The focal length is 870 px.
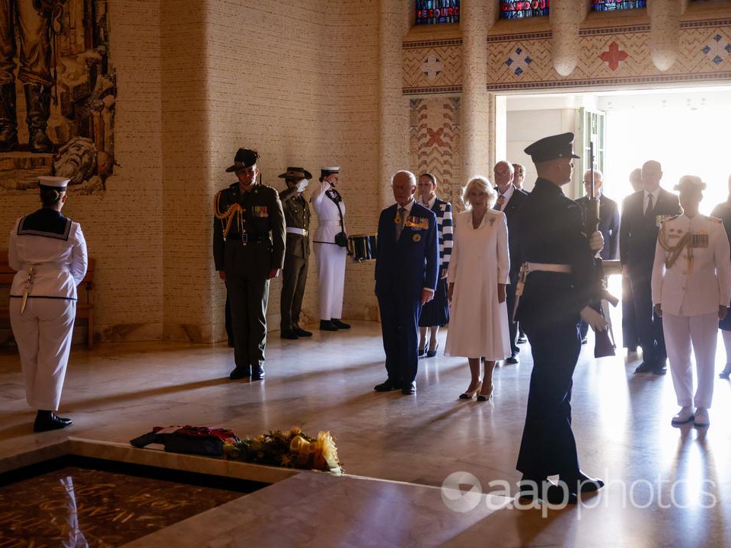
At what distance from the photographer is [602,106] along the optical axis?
50.3ft

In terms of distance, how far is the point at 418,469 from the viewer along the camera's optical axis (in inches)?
202

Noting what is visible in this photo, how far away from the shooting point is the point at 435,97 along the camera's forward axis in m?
12.0

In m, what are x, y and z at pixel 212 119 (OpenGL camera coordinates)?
(-1.78, 1.80, -10.12)

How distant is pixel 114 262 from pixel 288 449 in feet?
19.3

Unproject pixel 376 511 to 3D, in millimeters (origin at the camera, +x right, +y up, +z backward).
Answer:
(54, -1152, -4203)

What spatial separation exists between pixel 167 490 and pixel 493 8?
8.72m

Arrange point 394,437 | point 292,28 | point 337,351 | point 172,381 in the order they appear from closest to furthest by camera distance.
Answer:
point 394,437, point 172,381, point 337,351, point 292,28

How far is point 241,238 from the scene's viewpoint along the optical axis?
7.97 meters

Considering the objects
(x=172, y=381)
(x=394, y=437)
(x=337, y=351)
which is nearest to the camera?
(x=394, y=437)

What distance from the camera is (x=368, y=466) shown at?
17.1 feet

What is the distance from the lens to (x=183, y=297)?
10349mm

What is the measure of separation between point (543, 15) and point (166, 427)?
8307 millimetres

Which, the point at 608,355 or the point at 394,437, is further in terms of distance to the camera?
the point at 394,437

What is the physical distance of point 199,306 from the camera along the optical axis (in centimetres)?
1025

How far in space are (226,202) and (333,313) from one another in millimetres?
3540

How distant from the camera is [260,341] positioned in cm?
795

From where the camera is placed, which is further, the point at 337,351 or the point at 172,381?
the point at 337,351

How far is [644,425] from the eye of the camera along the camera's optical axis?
243 inches

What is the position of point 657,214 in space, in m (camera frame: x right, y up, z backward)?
(2.73, 0.56, -8.06)

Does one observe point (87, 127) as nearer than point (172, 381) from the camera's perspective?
No

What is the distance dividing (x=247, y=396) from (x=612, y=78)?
21.6ft

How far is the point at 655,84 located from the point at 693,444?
6.42m
